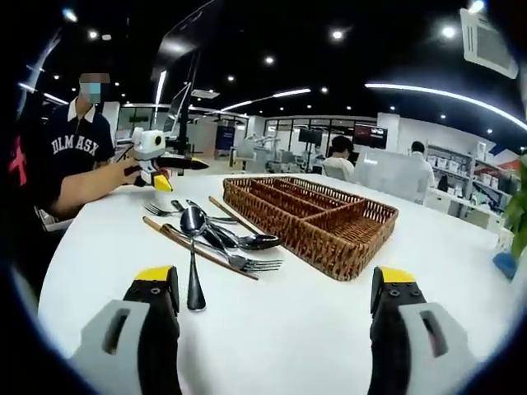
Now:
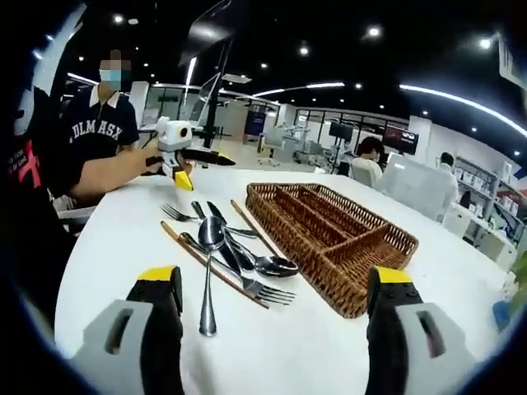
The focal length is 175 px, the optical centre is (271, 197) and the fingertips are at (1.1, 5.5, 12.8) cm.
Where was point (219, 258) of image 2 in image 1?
[202, 241]
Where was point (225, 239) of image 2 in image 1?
[206, 225]
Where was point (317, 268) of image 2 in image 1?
[300, 236]
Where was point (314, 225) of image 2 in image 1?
[291, 206]
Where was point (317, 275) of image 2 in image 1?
[301, 244]
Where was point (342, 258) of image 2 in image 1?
[323, 228]
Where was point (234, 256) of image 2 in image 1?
[216, 238]
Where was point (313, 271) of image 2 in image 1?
[297, 241]
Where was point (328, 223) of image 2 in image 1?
[305, 201]
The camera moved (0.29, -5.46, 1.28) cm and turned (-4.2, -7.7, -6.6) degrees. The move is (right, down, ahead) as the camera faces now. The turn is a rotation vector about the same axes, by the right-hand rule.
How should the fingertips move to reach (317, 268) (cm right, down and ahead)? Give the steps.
Same point in image 1: (300, 236)
Lens distortion: too large to triangulate
Depth by eye ≈ 21.7 cm
Right of the camera ≈ 6.2 cm
Down from the camera ≈ 9.7 cm
From the fingertips = (right, down, depth) - fingertips = (6.2, 9.7, 21.7) - (1.1, 5.5, 12.8) = (5.1, 4.2, 8.9) cm
If I closed now, would that point be between the fingertips? no
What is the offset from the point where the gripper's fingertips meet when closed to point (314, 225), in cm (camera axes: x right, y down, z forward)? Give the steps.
Same point in image 1: (291, 206)
Lens distortion: small
Without the rotation = (291, 206) rotated by (4.2, 7.7, 6.6) degrees = (315, 197)
Shift in y = 197 - 225 = -28 px
Pixels from centre = 197 - 197 = 0 px
Depth = (focal length × move down - pixels from centre × move ahead) / shift = (175 × (-5.46) - 0 × 1.28) / (-28) = (-955.5 - 0) / (-28) = -955.5 / (-28) = 34.1 cm
Right of the camera ≈ 8.5 cm
Down from the camera ≈ 5.6 cm
From the fingertips = (right, down, depth) - fingertips = (8.5, 5.6, 34.1) - (1.1, 5.5, 12.8) = (7.4, 0.1, 21.3) cm
If I closed now, would that point be between the fingertips? no
